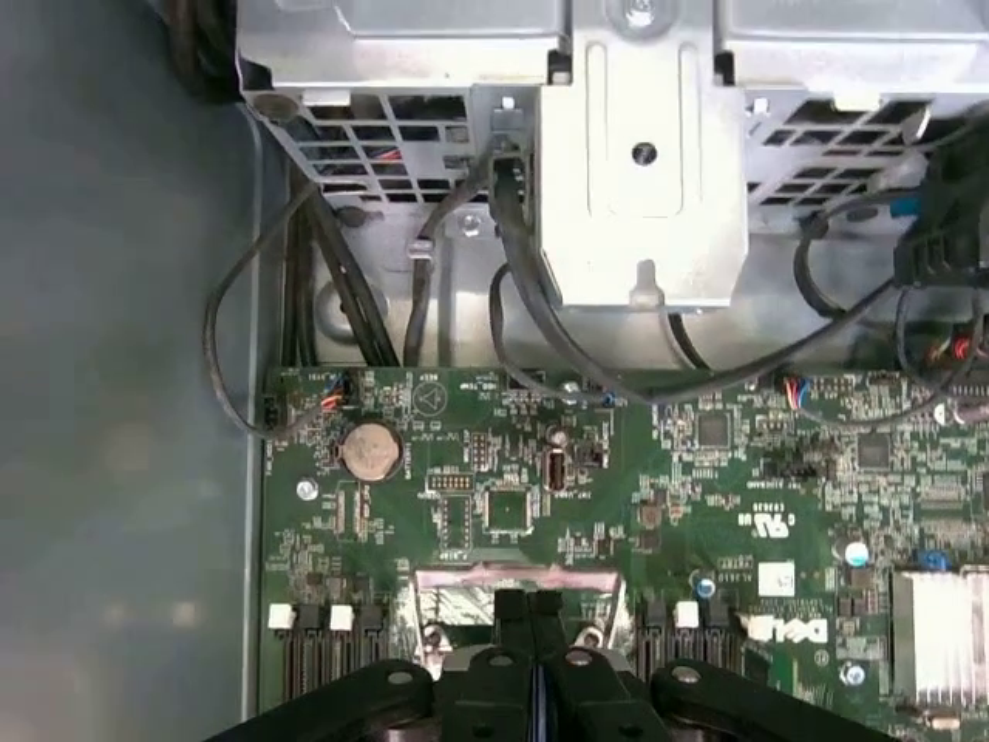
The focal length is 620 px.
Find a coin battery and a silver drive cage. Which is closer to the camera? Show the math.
Coin battery: pixel (373, 449), depth ≈ 21.5 cm
Silver drive cage: pixel (642, 155), depth ≈ 14.5 cm
Compare the depths: 14.5 < 21.5
Closer: silver drive cage
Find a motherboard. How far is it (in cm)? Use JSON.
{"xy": [510, 466], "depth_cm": 22.1}
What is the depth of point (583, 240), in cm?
14.1
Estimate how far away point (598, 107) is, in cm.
14.3
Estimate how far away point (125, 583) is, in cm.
14.3
